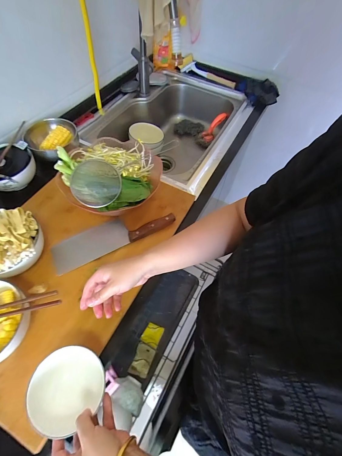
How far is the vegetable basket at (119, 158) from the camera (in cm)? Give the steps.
Edge pixels: (54, 167), (162, 167)
Actual span ≈ 27.6 cm
Apparent span = 162 − 54 = 108 px
Focal length ≈ 230 px
Depth = focal length × actual span / apparent span = 230 × 27.6 / 108 = 58.8 cm
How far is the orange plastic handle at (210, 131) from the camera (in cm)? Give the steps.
Edge pixels: (223, 112), (205, 141)
Actual span ≈ 15.4 cm
Apparent span = √((223 − 205)² + (141 − 112)²) = 34 px
Depth = focal length × actual span / apparent span = 230 × 15.4 / 34 = 104.2 cm
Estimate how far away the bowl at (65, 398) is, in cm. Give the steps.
Edge pixels: (65, 346), (65, 438)
Actual span ≈ 14.6 cm
Apparent span = 438 − 346 = 92 px
Depth = focal length × actual span / apparent span = 230 × 14.6 / 92 = 36.5 cm
